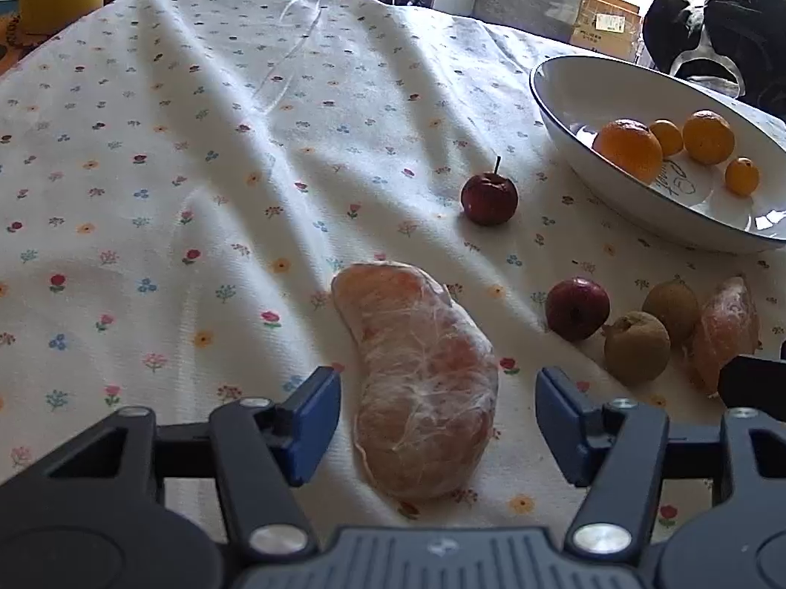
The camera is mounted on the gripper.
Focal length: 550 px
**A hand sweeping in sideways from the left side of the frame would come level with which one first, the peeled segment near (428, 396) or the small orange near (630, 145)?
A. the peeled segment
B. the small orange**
A. the peeled segment

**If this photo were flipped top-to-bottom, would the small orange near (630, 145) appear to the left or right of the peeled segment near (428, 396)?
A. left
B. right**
B. right

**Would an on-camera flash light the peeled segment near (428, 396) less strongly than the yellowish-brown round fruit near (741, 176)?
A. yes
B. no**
B. no

